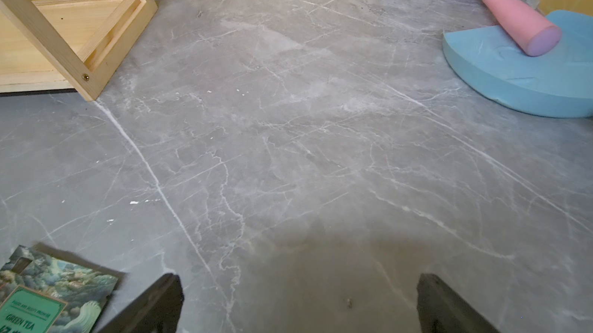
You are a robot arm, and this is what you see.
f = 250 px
Question: If a waterline drawn on the image rose steadily from its bottom edge, which of the purple-and-pink rake at (511,11) or the blue scoop at (568,73) would it reach first?
Answer: the blue scoop

Question: Which side of the photo, bottom or top, should a crop start from so that the blue scoop at (568,73) disappears before the purple-and-pink rake at (511,11)?
Answer: bottom

